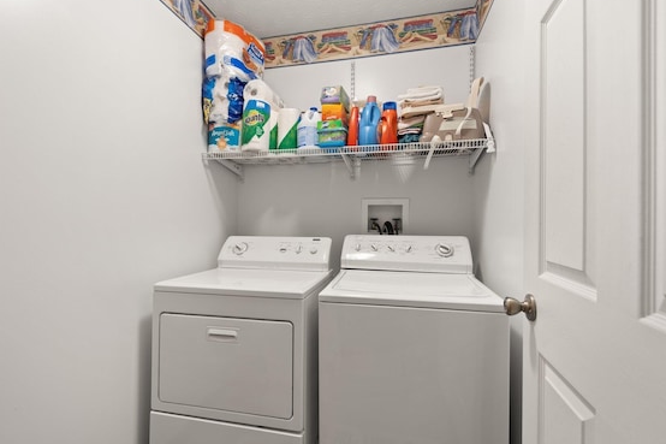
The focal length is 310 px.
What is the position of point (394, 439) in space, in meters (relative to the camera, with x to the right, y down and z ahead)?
(0.23, 0.81, 1.19)

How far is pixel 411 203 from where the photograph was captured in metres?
2.08

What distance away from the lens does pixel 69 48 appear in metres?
1.09

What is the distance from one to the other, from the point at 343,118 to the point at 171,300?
4.21 ft

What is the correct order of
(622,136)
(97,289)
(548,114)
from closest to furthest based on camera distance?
(622,136)
(548,114)
(97,289)

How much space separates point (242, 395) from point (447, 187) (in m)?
1.64

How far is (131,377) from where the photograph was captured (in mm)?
1372

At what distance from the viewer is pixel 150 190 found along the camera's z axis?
4.86 feet

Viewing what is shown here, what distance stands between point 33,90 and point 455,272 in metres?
1.92

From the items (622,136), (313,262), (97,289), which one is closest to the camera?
(622,136)

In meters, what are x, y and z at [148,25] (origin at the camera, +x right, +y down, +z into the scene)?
(-0.88, -0.93, 1.46)

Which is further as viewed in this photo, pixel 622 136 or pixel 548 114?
pixel 548 114

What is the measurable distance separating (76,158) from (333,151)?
3.81 ft

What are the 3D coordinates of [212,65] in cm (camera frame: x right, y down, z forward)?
(-71, -92, 181)

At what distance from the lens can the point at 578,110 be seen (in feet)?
2.06

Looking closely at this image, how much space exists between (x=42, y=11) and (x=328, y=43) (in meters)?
1.58

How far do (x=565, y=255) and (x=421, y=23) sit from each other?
1.91 meters

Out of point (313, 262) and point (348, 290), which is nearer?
point (348, 290)

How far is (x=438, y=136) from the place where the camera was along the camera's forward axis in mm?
1634

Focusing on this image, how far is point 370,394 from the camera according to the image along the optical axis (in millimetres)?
1211

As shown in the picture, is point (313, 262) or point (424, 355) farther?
point (313, 262)

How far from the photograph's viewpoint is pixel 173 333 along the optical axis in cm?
135

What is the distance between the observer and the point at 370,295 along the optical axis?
1255 mm
